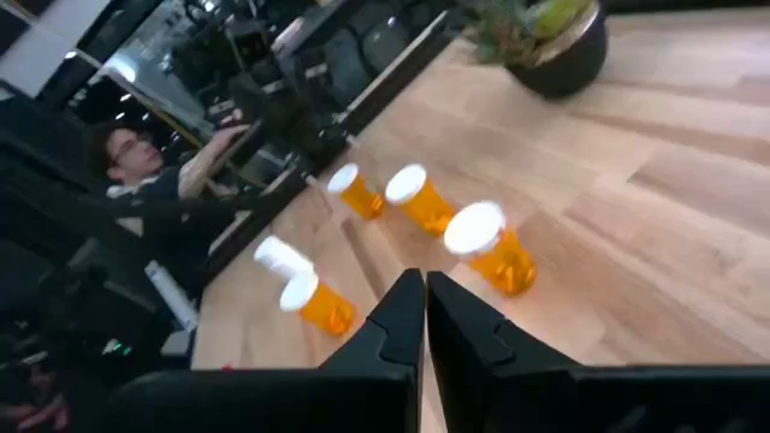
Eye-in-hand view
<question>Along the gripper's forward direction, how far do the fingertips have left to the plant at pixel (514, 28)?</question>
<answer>Estimated 323 millimetres.</answer>
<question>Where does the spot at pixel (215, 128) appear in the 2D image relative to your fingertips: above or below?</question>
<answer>The spot at pixel (215, 128) appears above the fingertips in the 2D image.</answer>
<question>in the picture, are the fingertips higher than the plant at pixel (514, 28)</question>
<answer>No.</answer>
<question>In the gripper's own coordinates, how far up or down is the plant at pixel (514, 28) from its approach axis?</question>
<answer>It's 94 millimetres up in the gripper's frame.</answer>
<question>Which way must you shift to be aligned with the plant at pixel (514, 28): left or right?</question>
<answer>It's right for the plant at pixel (514, 28).</answer>
